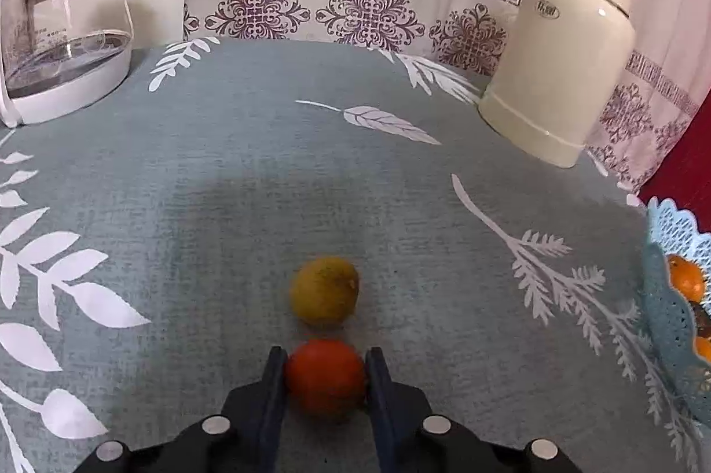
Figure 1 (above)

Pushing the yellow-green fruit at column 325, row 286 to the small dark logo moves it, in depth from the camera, farther
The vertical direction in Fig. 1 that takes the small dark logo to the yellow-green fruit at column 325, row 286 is down.
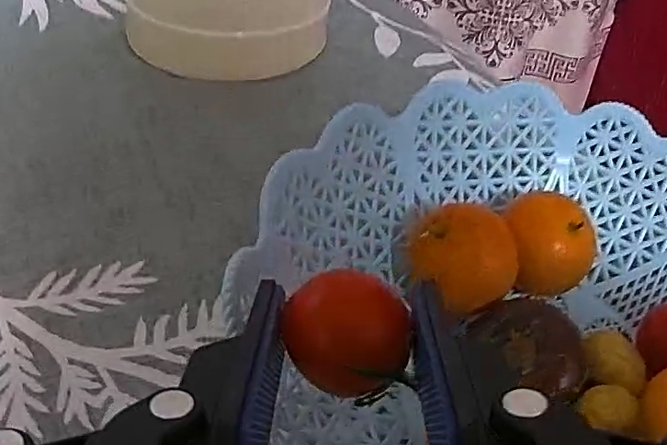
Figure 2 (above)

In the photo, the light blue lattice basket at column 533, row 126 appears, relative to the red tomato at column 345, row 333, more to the right.
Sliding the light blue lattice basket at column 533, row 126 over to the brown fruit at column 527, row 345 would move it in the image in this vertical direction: down.
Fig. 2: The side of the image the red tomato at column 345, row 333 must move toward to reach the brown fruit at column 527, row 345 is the right.
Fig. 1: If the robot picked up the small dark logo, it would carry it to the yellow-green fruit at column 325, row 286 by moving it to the left in the frame.
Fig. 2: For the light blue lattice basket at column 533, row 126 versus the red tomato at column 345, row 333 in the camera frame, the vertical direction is up.
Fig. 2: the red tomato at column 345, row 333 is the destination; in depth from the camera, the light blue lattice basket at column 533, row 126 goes closer
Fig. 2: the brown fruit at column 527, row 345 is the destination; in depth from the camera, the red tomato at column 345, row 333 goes farther
